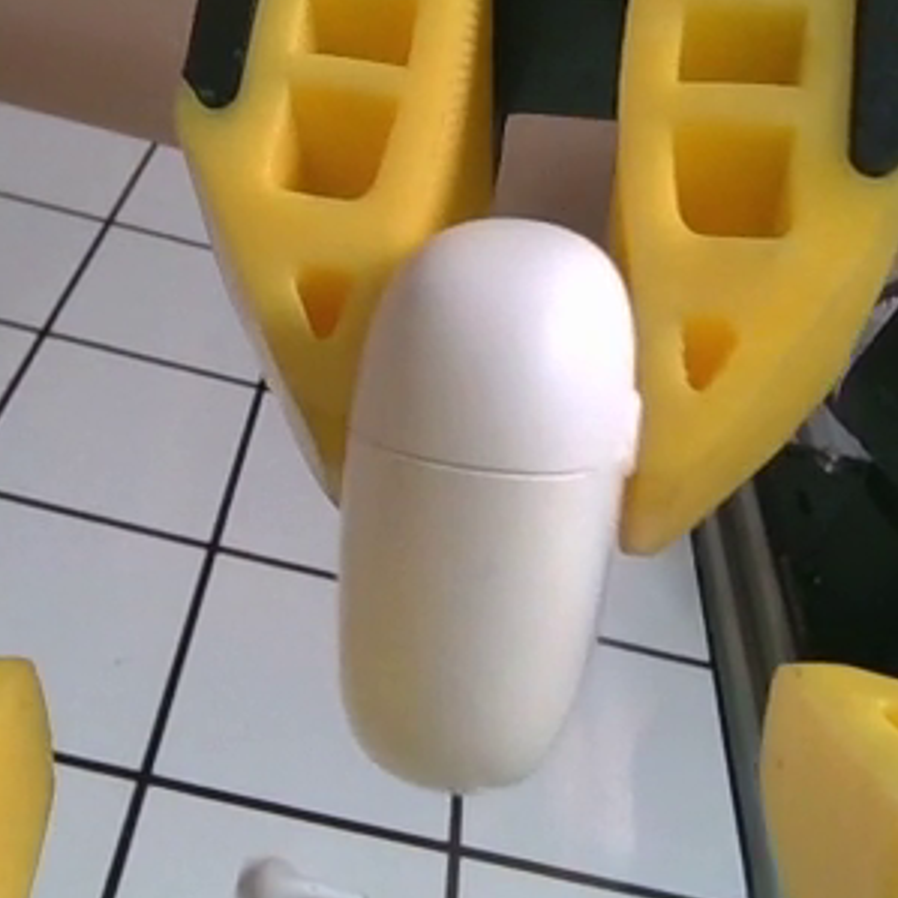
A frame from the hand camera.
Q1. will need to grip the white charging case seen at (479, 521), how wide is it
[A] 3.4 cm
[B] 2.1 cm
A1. B

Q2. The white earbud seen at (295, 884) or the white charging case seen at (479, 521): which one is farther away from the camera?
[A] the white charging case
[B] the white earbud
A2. B

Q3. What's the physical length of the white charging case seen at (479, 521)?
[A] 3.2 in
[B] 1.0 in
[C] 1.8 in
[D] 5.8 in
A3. C

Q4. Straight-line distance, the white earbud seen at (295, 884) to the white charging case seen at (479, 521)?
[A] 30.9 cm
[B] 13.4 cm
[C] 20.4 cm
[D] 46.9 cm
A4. A

